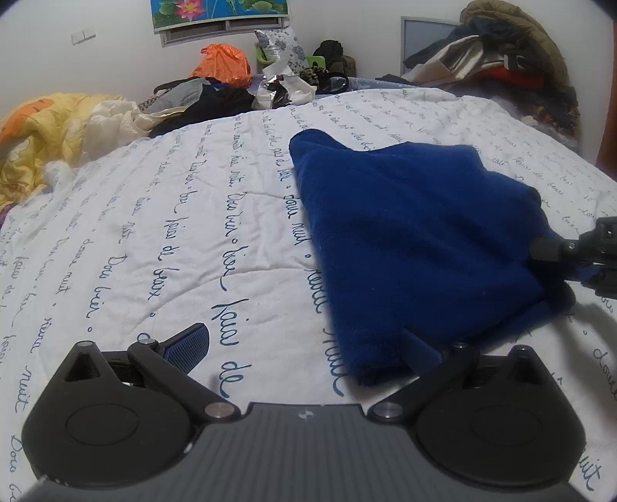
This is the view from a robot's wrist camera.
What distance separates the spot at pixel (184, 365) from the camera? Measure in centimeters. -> Maybe 11.0 centimeters.
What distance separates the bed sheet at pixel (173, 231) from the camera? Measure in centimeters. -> Maybe 27.3 centimeters.
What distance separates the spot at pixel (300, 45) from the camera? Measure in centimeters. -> Maybe 199.2 centimeters.
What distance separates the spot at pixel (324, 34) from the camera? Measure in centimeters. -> Maybe 222.8 centimeters.
